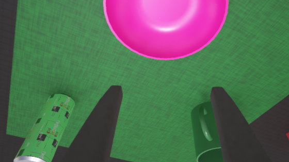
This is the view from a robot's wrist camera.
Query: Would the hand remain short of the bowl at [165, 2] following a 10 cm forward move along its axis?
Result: Yes
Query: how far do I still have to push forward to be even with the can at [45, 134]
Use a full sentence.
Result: For the fingertips to be even with the can at [45, 134], the arm must advance 9.0 cm.
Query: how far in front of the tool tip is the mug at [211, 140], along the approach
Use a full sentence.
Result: The approach depth from the fingertips to the mug at [211, 140] is about 9.7 cm.
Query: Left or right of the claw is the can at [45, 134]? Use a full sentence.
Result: The can at [45, 134] is positioned to the gripper's left.
